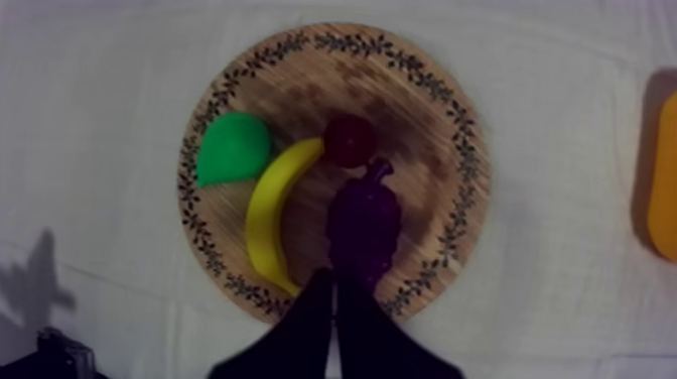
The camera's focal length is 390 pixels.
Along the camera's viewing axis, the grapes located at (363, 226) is 33.3 centimetres out.
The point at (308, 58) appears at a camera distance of 36.1 centimetres.
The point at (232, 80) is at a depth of 37.9 centimetres.
